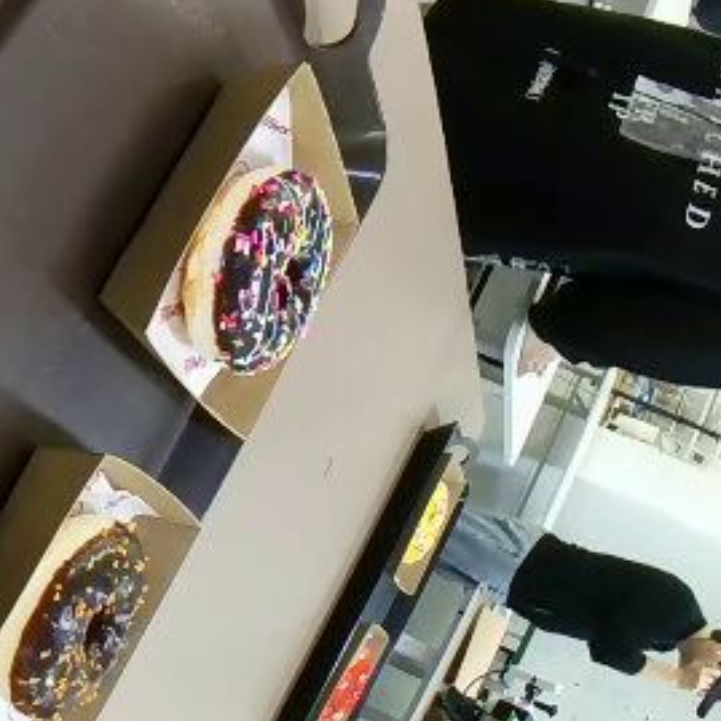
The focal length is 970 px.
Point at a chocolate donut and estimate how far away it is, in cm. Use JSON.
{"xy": [266, 234], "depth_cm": 40.3}
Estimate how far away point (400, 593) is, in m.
1.081
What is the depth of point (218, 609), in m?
0.647
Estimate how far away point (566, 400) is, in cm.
384.3
